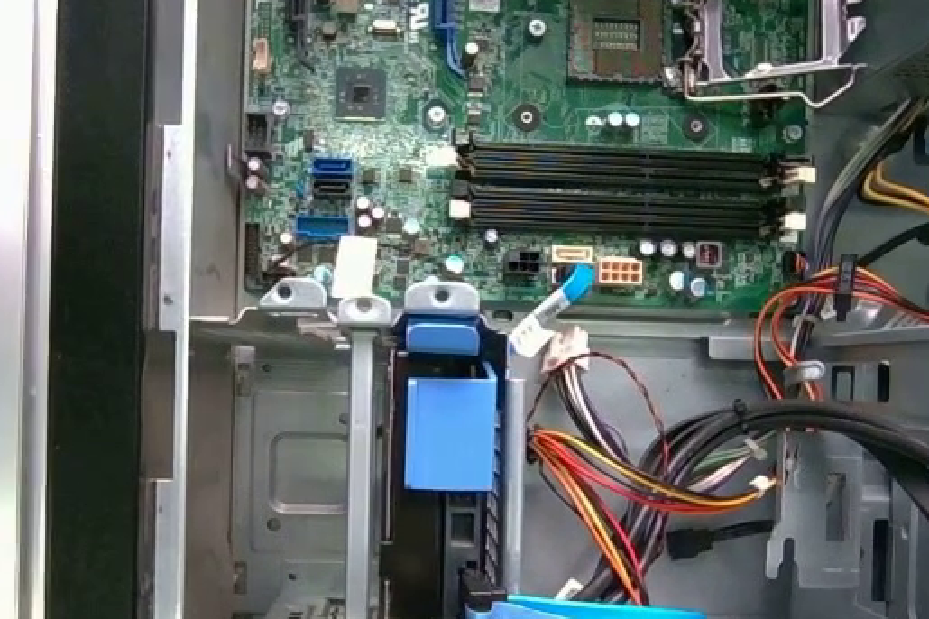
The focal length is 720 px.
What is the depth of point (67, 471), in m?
0.146
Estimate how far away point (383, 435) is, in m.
0.171
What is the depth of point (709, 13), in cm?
30.6
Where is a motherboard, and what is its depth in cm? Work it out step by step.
Location: (466, 103)
Edges: (246, 119), (805, 124)
Apparent span = sqrt((805 - 246)^2 + (124 - 119)^2) = 559 px
Physical span: about 24.4 cm
Depth = focal length * physical span / apparent span = 720 * 24.4 / 559 = 31.4 cm
